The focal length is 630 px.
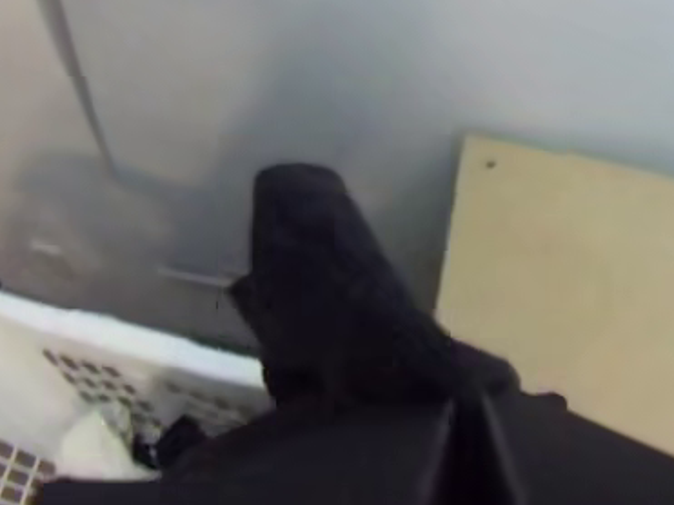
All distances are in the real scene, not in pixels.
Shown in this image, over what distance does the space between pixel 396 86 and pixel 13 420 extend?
1.560 ft

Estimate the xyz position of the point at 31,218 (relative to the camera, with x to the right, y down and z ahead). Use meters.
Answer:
(-0.483, -0.047, 0.903)

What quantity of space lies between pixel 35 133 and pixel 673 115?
0.70m

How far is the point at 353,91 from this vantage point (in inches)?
20.97

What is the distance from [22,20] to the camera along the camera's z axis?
549mm

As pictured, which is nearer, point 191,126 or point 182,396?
point 182,396

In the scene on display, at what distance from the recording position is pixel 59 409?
0.56m

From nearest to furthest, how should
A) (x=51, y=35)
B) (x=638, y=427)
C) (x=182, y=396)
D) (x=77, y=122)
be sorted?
(x=638, y=427) < (x=182, y=396) < (x=51, y=35) < (x=77, y=122)

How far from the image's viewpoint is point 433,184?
0.61 m

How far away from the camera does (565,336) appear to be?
0.42m

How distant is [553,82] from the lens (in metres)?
0.47

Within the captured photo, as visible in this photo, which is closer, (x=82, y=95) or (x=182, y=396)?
(x=182, y=396)

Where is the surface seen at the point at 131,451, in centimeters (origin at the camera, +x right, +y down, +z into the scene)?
(-20.5, 19.0, 56.7)

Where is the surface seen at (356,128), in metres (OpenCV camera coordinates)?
(0.017, -0.114, 0.572)

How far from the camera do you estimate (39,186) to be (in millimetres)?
815

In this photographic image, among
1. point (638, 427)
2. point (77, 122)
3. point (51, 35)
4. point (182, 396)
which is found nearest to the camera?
point (638, 427)

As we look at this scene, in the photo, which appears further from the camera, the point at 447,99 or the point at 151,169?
the point at 151,169

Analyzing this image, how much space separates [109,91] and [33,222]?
1.337 feet

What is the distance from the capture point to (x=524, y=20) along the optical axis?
42.7 centimetres

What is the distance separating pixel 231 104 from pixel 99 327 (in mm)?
251

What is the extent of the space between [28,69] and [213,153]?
234 millimetres

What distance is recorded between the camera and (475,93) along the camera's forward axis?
1.639 feet

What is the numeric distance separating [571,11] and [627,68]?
0.233 ft
